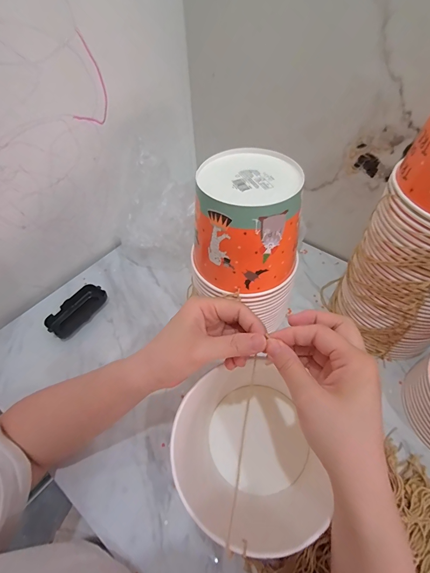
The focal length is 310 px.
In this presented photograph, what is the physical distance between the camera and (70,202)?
55.5 cm

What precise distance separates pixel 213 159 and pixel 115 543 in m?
0.48

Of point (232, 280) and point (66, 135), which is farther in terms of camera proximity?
point (66, 135)

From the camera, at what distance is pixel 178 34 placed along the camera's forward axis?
542 millimetres

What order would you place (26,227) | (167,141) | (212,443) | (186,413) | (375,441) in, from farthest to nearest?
(167,141) > (26,227) > (212,443) > (186,413) > (375,441)

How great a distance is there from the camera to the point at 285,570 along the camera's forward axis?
0.33 metres

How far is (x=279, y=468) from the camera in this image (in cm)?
39.2

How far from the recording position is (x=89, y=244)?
61.4 cm

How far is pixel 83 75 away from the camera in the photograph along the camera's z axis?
46.5 centimetres

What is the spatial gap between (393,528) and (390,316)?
280 millimetres

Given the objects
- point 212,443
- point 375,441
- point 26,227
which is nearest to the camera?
point 375,441

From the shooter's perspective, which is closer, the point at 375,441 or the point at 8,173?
the point at 375,441

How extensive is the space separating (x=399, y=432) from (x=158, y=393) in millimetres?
346

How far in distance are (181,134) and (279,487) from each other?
2.066 feet

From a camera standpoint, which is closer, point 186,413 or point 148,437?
point 186,413

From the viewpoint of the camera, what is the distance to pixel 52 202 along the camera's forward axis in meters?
0.53

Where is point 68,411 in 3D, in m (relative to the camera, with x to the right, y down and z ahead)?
(-0.160, 0.136, 0.337)

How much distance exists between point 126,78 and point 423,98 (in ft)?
1.48

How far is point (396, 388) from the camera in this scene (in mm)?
465

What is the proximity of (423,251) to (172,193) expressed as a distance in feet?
1.38

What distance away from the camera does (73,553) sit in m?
0.32

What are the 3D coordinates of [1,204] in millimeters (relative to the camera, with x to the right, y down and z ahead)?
(-326, -124, 471)

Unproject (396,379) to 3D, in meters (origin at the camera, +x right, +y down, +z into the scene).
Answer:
(0.278, 0.143, 0.473)
